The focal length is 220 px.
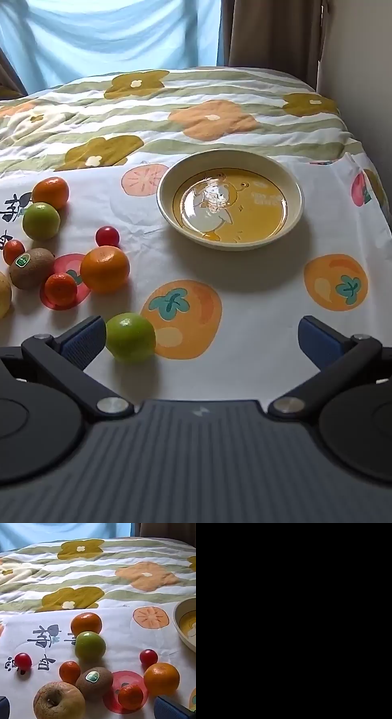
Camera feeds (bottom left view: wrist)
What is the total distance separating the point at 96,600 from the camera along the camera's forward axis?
2.953 feet

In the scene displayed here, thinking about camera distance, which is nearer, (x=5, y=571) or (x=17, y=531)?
(x=5, y=571)

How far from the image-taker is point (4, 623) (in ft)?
1.681

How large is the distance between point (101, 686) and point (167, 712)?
0.221 m

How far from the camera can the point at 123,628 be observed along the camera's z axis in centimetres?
48.3

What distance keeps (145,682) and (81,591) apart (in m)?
0.661

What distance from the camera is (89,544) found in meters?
1.336

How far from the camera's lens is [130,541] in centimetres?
133.8

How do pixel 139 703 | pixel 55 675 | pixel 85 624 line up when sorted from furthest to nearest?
pixel 85 624 → pixel 55 675 → pixel 139 703

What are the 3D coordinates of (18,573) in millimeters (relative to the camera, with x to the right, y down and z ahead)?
(-415, -261, 1125)

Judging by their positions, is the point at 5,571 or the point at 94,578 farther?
the point at 5,571

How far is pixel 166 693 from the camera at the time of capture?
0.327 meters

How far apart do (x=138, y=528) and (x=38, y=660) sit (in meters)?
1.505

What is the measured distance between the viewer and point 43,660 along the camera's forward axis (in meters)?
0.418

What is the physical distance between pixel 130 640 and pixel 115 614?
0.302 feet

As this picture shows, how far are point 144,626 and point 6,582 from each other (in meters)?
0.835

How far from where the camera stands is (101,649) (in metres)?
0.398

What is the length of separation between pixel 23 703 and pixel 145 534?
1557 mm

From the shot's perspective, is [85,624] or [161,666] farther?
[85,624]

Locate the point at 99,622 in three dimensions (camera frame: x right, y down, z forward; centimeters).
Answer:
(0.4, 0.3, 44.6)

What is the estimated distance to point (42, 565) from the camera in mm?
1206

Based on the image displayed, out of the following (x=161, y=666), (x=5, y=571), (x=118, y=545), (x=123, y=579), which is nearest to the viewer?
(x=161, y=666)

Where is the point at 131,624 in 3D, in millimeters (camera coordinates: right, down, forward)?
(74, 6, 494)
